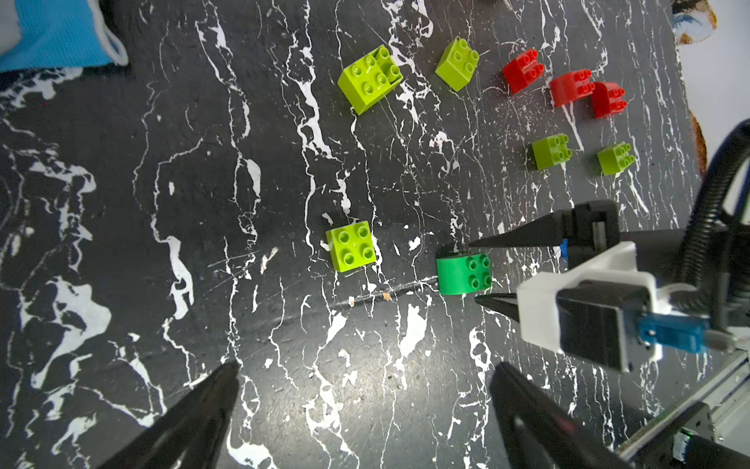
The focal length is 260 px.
[INFO] side shift to align with the lime green brick located at (457, 65): right 90 millimeters
[INFO] the lime green brick located at (457, 65) approach depth from the gripper tips: 237 millimeters
